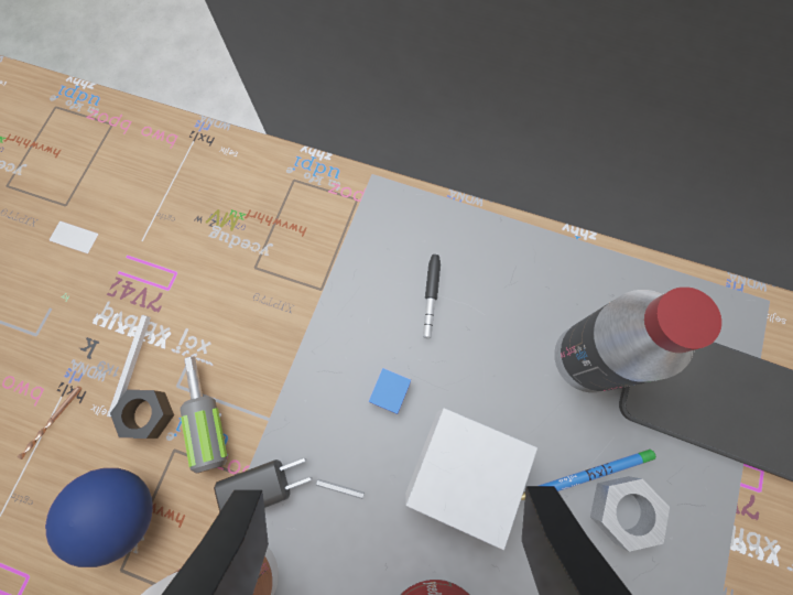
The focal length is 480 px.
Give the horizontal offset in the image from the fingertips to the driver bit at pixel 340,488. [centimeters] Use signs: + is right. -3.6
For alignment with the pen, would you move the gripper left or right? right
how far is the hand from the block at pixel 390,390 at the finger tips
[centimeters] 21.6
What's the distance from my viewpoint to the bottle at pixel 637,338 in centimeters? 24.6
